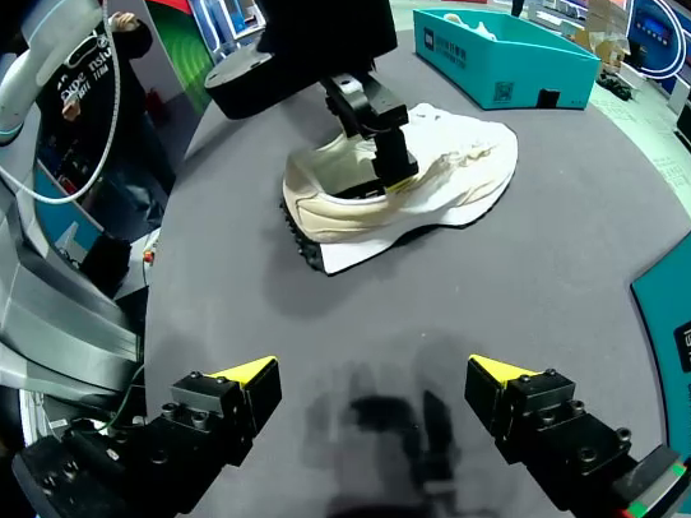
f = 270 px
The distance between the lens and the point at <518, 84> is 0.325 metres.
Judging by eye, the point at <583, 394> is 0.158 metres from the camera.
The point at <148, 214> appears at a camera distance of 1.046 metres.
The point at <403, 49> is at a depth of 0.600 metres.
Relative to the camera, the point at <288, 308> sits at a depth of 0.273 metres.
Of the two, the point at <429, 417> and the point at <592, 221>, the one nearest the camera is the point at <429, 417>.
